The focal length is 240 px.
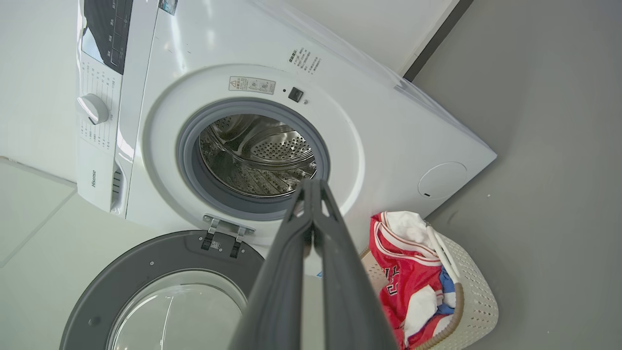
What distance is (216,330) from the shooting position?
544mm

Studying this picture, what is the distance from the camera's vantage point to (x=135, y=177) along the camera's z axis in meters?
0.531

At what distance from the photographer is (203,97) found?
0.442 meters

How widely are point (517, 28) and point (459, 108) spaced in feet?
0.805

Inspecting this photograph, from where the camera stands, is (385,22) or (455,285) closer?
(455,285)

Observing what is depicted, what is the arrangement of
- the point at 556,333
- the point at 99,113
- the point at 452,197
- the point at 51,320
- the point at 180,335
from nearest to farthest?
the point at 556,333, the point at 99,113, the point at 180,335, the point at 452,197, the point at 51,320

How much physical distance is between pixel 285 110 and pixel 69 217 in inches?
53.33

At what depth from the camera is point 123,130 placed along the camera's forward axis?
1.524ft

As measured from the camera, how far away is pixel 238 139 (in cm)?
94.2

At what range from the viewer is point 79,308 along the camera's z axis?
460 mm

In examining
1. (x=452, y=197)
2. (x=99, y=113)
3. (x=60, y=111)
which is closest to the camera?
(x=99, y=113)

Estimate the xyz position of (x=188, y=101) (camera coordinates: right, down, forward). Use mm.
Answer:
(-224, -131, 444)

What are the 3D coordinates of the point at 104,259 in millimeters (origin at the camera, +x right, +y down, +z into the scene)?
(-948, 409, 1081)

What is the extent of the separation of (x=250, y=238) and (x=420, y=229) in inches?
17.80

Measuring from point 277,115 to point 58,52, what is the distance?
1.030 m

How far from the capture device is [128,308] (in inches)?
19.42

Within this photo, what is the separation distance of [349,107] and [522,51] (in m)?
0.534

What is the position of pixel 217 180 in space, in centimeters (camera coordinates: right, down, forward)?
(-24.4, 2.2, 63.9)

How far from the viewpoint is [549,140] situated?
0.465m

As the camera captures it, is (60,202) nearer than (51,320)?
No

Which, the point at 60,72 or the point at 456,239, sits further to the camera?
the point at 60,72

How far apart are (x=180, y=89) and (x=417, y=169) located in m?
0.505

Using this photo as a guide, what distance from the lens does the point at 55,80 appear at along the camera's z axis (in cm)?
92.8
